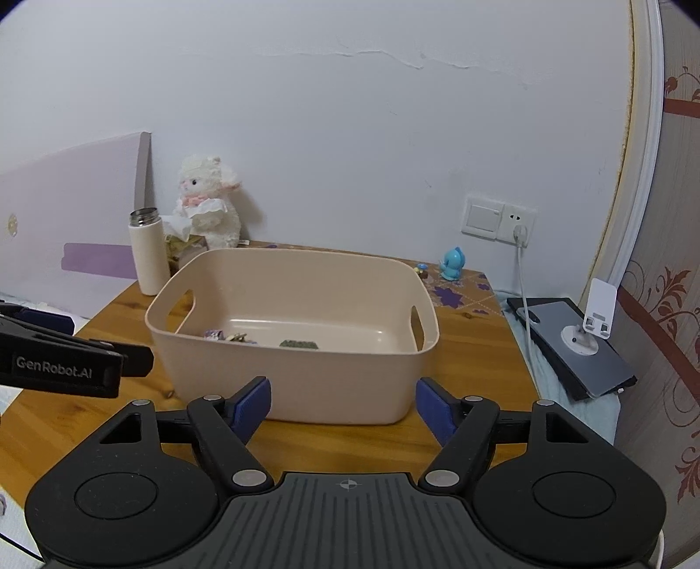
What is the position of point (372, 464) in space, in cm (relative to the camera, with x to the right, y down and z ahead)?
(2.4, 15.7, 30.1)

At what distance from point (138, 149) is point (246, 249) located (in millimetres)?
519

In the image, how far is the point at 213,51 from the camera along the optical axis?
51.8 cm

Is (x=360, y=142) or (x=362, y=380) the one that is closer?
(x=362, y=380)

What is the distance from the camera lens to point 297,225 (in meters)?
0.733

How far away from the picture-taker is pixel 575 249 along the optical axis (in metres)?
0.664

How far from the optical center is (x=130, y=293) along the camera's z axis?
52.2 centimetres

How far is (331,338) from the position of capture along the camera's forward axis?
0.462m

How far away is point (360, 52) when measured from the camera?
51.1cm

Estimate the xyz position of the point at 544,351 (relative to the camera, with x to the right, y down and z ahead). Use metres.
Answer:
(0.395, 0.089, 0.568)

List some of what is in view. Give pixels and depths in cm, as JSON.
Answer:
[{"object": "wall socket", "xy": [499, 218], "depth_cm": 65.8}, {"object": "dark tablet", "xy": [583, 374], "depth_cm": 49.2}, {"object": "phone stand", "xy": [590, 324], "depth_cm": 49.9}, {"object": "blue figurine", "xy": [453, 262], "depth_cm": 64.8}]

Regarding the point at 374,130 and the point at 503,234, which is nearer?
the point at 374,130

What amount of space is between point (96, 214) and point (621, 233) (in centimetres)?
137.2

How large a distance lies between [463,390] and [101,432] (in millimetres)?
408

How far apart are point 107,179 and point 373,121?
68.2 centimetres

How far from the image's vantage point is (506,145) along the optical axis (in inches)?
22.59

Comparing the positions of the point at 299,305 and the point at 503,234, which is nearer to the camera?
the point at 299,305

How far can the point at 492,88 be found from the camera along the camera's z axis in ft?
1.682
